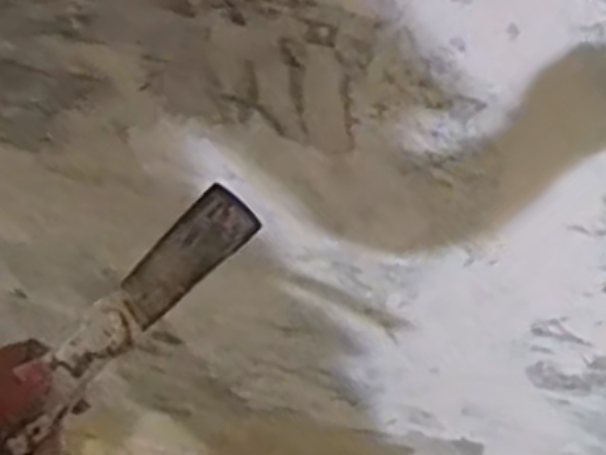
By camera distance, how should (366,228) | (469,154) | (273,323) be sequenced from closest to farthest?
1. (469,154)
2. (366,228)
3. (273,323)

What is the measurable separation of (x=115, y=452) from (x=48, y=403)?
1.24 m

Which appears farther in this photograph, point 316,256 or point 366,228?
point 316,256

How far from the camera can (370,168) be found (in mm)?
681

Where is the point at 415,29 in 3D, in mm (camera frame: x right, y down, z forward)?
(61, -107, 541)

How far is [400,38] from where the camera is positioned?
0.55 metres

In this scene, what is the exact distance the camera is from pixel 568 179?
63.3 centimetres

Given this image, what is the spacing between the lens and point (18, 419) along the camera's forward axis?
53.5cm

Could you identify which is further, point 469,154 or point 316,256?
point 316,256

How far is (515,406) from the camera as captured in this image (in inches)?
41.89

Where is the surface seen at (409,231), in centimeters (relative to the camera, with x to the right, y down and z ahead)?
(7.9, 0.3, 74.2)

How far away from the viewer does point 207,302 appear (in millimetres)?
1008

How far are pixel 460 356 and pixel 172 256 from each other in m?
0.46

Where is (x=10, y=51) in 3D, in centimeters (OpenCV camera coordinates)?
(-19.0, -11.5, 68.4)

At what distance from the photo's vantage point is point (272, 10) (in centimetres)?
56.7

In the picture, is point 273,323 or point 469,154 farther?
point 273,323

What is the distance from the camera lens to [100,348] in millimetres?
546

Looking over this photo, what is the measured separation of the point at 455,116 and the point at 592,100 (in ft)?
0.28

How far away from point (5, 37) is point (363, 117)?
0.778ft

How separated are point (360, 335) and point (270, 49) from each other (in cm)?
44.1

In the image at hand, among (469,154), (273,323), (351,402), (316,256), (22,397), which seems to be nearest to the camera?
(22,397)

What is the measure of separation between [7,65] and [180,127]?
12.1 centimetres

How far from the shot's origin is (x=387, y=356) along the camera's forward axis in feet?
3.31
